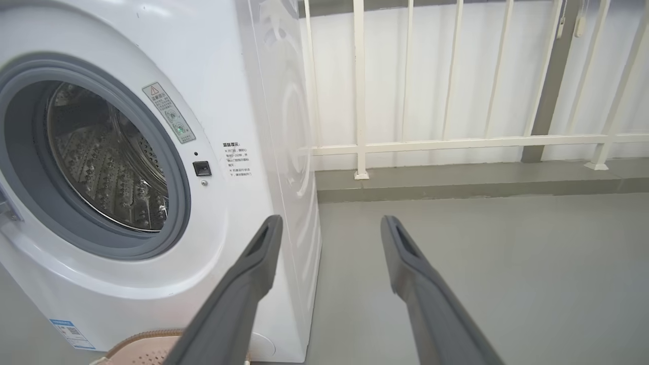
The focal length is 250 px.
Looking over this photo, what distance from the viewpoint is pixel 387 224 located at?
4.06 inches

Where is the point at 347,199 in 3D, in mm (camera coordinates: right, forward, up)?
(123, 1268, 12)

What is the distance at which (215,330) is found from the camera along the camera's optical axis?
0.204ft

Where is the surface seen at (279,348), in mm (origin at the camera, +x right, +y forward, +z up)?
(-92, 518, -306)

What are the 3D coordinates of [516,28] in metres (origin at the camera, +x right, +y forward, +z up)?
(0.874, 1.073, 0.783)

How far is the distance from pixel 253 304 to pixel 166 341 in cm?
58.5

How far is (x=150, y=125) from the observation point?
340mm

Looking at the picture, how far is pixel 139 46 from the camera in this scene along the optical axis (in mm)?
282

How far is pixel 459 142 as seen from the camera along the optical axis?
48.25 inches

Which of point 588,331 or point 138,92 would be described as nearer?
point 138,92

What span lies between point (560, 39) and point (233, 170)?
5.052 feet

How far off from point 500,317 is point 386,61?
1103 millimetres

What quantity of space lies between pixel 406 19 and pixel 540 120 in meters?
0.836

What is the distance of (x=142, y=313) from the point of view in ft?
1.644

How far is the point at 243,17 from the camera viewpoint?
27.4cm

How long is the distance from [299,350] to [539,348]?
1.792 ft

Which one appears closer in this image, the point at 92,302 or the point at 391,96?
the point at 92,302

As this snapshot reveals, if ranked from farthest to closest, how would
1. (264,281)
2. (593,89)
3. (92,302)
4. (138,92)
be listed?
1. (593,89)
2. (92,302)
3. (138,92)
4. (264,281)

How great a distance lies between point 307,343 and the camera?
57.6 centimetres

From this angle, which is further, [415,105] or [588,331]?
[415,105]

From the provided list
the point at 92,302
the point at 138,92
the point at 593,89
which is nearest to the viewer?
the point at 138,92

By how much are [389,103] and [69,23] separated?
1175mm

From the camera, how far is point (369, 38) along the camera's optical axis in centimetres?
112.2
